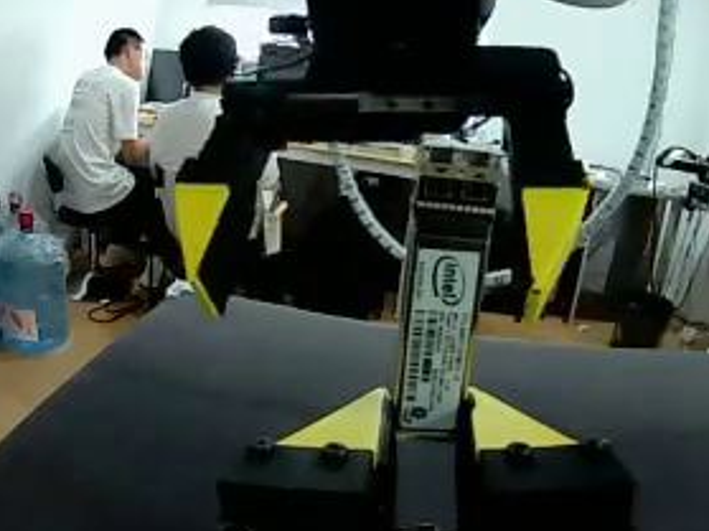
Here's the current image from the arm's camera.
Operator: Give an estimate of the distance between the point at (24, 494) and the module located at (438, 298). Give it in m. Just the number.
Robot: 0.33
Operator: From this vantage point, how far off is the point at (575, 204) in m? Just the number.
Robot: 0.14
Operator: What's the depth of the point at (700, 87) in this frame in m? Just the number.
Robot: 2.38
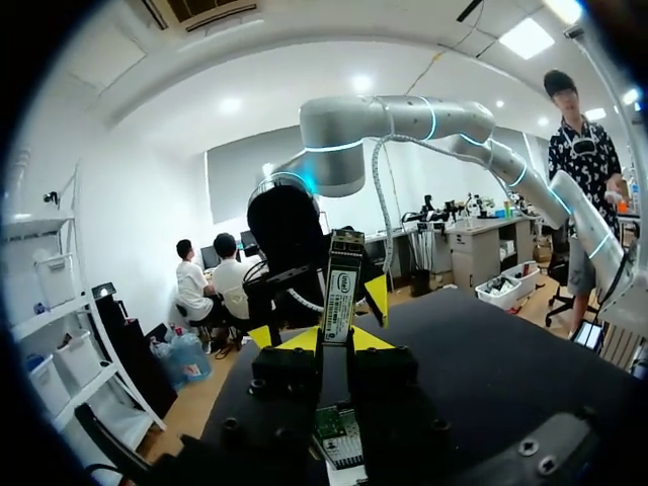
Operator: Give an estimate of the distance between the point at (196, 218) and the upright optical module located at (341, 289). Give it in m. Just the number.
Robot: 3.45
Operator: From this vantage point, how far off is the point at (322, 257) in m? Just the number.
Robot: 0.22
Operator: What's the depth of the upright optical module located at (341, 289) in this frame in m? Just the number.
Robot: 0.10
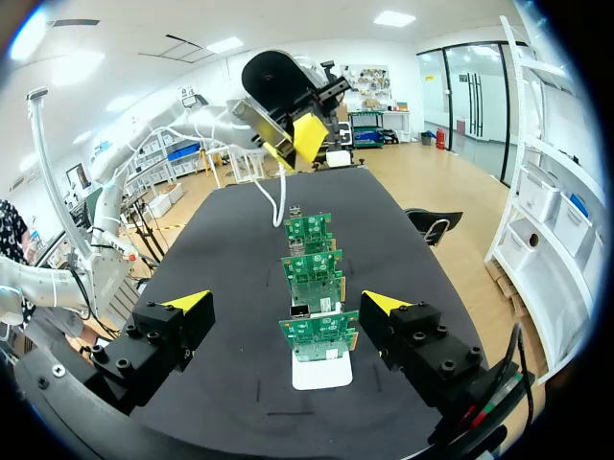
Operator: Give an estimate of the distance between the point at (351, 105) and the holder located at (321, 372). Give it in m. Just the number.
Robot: 3.94
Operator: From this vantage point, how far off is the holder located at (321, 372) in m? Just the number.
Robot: 0.22
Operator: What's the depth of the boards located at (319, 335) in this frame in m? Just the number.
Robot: 0.17
